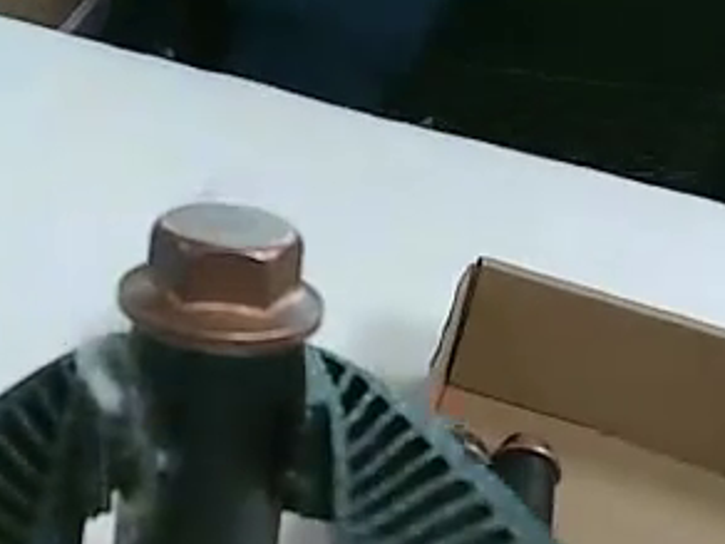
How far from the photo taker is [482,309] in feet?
1.093

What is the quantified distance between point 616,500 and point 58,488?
0.813 ft

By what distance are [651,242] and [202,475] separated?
0.332 meters

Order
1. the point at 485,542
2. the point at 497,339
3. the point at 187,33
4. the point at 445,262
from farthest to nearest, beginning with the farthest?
the point at 187,33 → the point at 445,262 → the point at 497,339 → the point at 485,542

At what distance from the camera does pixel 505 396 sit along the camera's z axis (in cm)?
34.6

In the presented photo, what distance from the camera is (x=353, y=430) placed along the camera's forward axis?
0.382 ft

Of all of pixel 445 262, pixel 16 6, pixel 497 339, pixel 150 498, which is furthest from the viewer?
pixel 16 6

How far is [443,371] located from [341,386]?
0.630 ft

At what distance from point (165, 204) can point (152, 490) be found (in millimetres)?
291

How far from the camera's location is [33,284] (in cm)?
36.3

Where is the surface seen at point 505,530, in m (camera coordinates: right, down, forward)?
(0.012, 0.022, 0.102)

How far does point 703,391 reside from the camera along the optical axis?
12.90 inches

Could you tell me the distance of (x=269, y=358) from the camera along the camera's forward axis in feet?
0.380

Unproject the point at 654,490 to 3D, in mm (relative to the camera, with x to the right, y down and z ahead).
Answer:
(81, 61, 332)

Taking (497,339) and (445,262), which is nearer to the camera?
(497,339)

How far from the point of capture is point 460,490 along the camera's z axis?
0.107 metres

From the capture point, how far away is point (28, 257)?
373mm

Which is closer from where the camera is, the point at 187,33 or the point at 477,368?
the point at 477,368

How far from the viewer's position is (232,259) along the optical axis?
0.112 metres

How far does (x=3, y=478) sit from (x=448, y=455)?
0.042m

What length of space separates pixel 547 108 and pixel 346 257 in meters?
0.295

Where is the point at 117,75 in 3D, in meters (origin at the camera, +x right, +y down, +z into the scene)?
(-0.104, -0.084, 0.468)

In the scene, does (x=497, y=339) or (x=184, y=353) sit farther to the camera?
(x=497, y=339)
